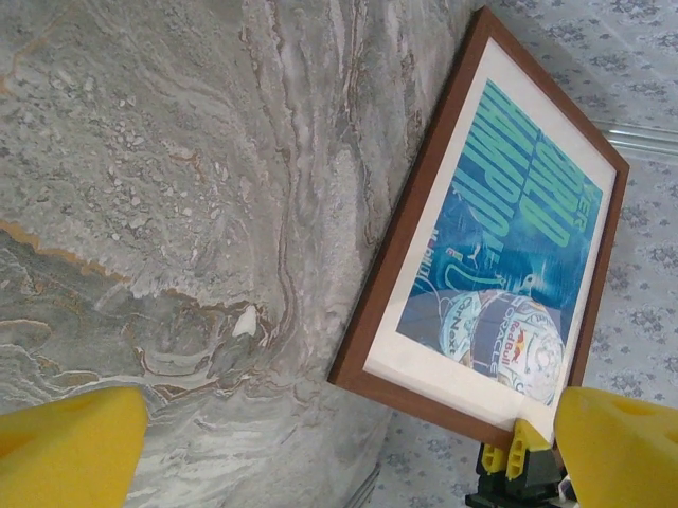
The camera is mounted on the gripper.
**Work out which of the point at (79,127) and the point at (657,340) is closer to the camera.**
point at (79,127)

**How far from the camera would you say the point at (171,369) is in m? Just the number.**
0.18

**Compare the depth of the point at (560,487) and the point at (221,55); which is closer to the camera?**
point at (221,55)

